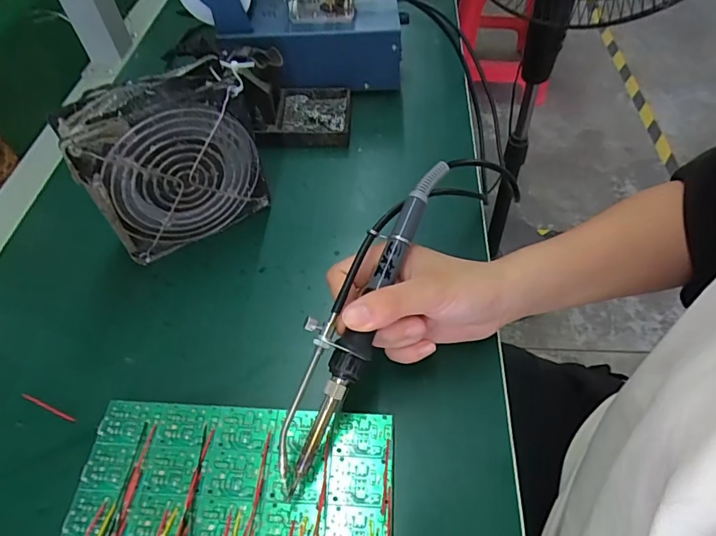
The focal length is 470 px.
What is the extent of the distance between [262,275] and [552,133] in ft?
5.143

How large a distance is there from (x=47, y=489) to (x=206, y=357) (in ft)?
0.379

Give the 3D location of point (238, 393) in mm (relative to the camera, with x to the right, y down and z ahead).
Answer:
(-79, 83, 311)

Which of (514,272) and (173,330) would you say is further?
(173,330)

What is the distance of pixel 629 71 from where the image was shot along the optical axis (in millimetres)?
1910

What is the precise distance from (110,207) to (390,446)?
0.243 meters

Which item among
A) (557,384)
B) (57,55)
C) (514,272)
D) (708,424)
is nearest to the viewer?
(708,424)

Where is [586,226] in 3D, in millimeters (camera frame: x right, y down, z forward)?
(167, -30, 343)

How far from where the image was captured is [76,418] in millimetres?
301

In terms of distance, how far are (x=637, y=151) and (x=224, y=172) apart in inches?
66.03

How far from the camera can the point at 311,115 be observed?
47.8cm

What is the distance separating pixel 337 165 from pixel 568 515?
0.340 meters

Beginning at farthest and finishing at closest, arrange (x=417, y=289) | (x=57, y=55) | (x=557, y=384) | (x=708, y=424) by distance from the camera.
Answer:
(x=57, y=55) → (x=557, y=384) → (x=417, y=289) → (x=708, y=424)

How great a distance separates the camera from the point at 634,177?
5.032ft

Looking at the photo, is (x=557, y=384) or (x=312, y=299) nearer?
(x=312, y=299)

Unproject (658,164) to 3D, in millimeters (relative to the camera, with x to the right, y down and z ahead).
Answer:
(1012, -348, 1586)

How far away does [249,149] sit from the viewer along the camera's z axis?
1.182ft

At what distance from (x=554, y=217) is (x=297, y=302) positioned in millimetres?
1249

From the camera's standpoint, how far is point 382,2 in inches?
18.84

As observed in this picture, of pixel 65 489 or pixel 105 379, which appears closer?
pixel 65 489

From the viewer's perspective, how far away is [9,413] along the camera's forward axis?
30.5cm

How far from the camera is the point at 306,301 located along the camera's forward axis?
1.149 ft

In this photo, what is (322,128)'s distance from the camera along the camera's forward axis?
46.4 centimetres
